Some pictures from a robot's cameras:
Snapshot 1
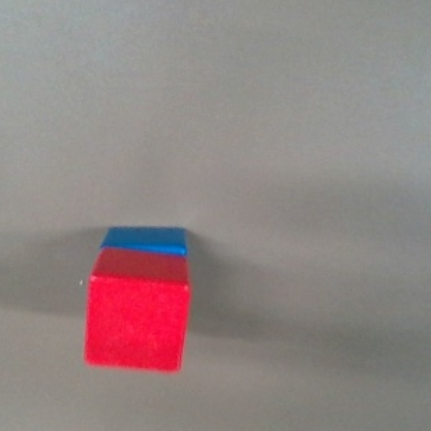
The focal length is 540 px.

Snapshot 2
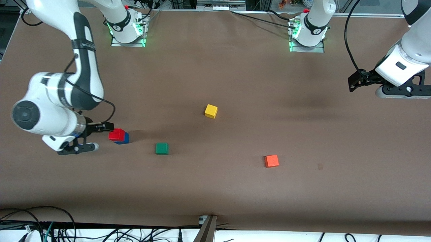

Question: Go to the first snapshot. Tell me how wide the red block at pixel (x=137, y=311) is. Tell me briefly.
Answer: It measures about 5.0 cm.

